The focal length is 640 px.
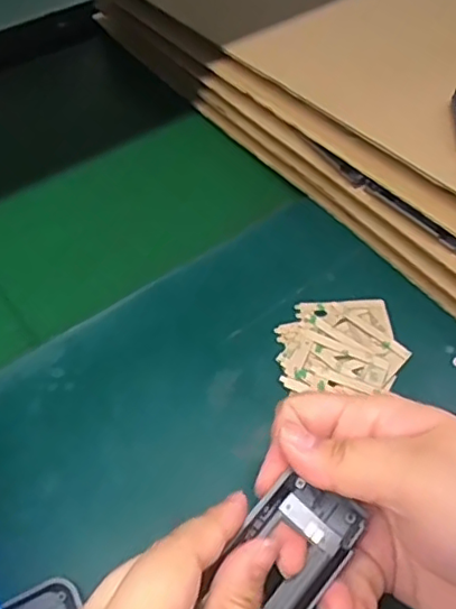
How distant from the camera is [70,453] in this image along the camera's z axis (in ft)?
1.11

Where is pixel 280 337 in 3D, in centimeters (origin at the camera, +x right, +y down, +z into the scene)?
(3.1, 1.9, 38.2)

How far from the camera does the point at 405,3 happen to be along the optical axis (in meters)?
0.51

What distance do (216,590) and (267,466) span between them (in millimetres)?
51

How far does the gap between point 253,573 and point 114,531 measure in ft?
0.32

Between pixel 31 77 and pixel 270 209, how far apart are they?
370 mm

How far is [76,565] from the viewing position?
11.96 inches

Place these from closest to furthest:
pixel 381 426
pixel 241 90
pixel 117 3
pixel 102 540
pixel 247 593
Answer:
pixel 247 593 < pixel 381 426 < pixel 102 540 < pixel 241 90 < pixel 117 3

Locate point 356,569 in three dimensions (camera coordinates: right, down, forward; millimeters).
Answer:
(51, 105, 262)

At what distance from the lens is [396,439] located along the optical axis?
248 millimetres

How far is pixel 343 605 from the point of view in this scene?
0.24 metres

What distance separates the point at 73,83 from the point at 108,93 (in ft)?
0.13

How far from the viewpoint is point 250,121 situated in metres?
0.47

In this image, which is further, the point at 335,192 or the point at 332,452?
the point at 335,192

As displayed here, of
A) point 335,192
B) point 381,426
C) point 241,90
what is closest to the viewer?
point 381,426

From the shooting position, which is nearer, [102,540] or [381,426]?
[381,426]

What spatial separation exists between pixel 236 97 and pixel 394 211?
0.524 ft

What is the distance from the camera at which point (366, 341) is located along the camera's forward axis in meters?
0.38

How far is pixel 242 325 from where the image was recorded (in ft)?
1.27

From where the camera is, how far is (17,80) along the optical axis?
26.78 inches

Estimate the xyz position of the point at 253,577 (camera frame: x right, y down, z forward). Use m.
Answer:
(0.009, 0.097, 0.237)

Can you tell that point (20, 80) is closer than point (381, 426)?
No
